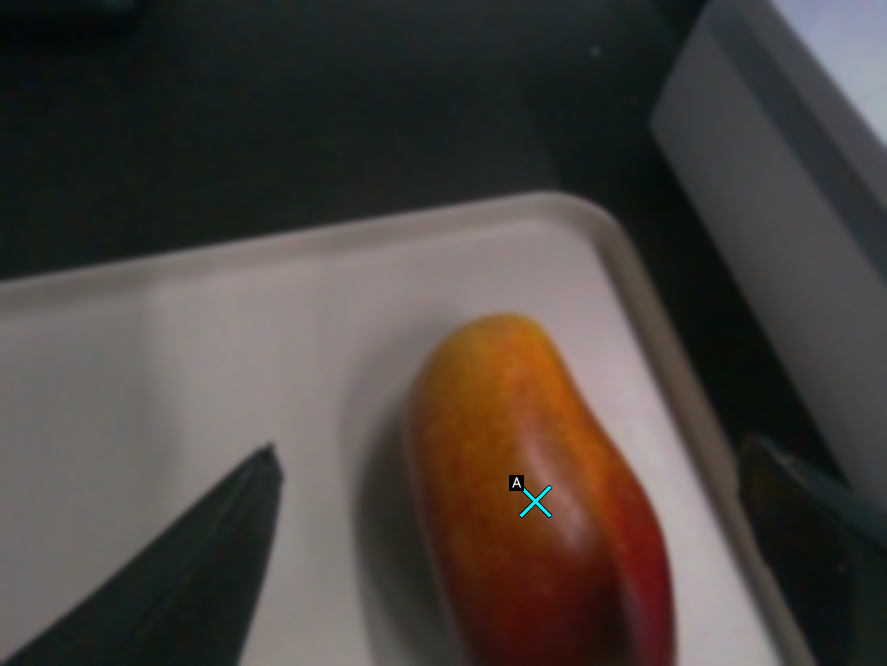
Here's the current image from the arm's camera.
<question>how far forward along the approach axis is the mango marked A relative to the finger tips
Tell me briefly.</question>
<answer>0.6 inches from the fingertips.</answer>
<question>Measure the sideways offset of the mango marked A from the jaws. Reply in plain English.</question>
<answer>0.3 inches to the right to line up with the mango marked A.</answer>
